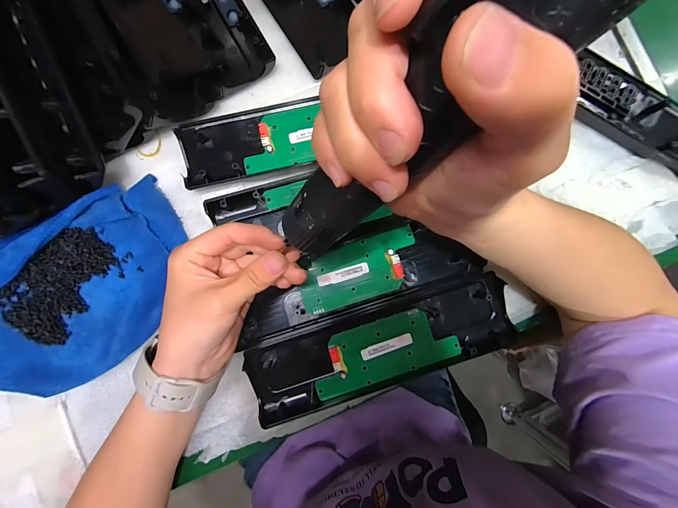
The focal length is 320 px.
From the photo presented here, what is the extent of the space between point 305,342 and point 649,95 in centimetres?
42.2

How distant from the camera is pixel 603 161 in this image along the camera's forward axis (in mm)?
322

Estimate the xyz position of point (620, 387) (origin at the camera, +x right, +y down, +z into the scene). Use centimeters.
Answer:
(18.6, 8.8, 21.4)

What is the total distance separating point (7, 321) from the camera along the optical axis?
0.931 feet

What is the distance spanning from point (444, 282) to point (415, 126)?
0.766ft

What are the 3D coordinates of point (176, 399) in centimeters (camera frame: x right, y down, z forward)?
(-11.1, 10.0, 21.5)

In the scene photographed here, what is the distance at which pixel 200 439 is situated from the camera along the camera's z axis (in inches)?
11.73

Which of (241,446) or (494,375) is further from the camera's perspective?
(494,375)

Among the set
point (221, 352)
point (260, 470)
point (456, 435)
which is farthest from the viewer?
point (260, 470)

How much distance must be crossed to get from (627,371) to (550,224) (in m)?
0.124

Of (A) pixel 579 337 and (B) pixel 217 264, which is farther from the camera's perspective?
(A) pixel 579 337

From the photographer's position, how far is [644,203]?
31.9 cm

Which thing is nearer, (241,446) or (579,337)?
(579,337)

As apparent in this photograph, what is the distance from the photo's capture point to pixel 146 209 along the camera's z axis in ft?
0.960

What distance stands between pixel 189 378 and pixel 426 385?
0.371m

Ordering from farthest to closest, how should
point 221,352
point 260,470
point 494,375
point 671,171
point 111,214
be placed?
point 494,375 → point 260,470 → point 671,171 → point 111,214 → point 221,352

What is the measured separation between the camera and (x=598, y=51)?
12.80 inches

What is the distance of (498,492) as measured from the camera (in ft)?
0.759

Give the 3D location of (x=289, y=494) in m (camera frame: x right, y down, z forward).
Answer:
(-0.060, 0.290, 0.384)

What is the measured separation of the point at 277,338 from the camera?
296 mm

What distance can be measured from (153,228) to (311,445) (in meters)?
0.332

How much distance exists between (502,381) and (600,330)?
981mm

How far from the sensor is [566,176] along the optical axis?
314 mm
